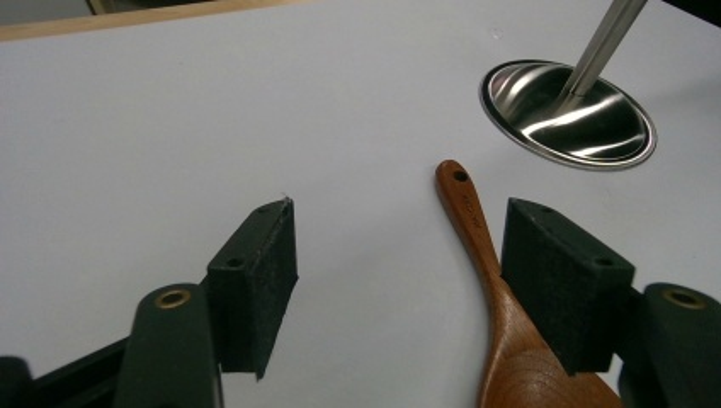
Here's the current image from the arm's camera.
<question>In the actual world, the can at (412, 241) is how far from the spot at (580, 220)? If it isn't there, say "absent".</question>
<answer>absent</answer>
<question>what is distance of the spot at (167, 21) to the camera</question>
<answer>35.8 cm</answer>
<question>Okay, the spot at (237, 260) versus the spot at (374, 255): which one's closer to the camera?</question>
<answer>The spot at (237, 260)</answer>
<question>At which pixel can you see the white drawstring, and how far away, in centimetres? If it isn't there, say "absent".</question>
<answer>absent</answer>
